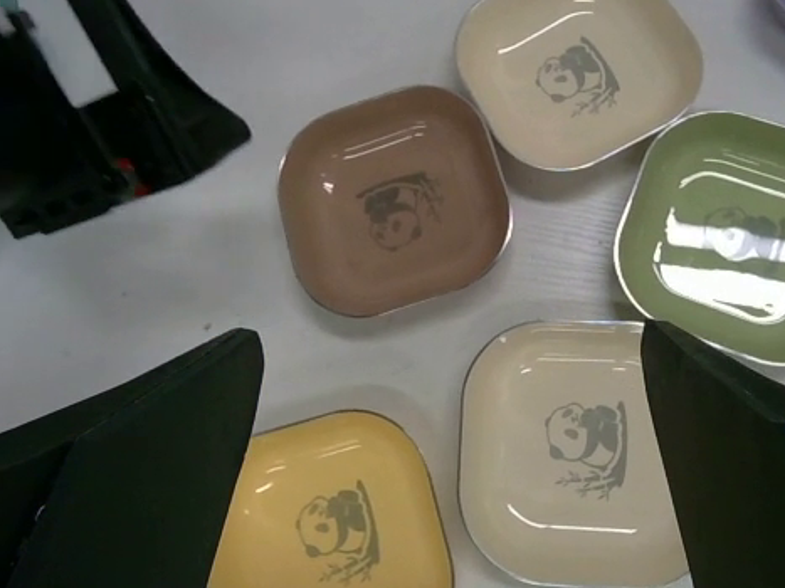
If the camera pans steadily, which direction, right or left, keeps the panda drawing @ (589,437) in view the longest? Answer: Right.
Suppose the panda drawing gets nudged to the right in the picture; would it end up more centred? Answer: No.
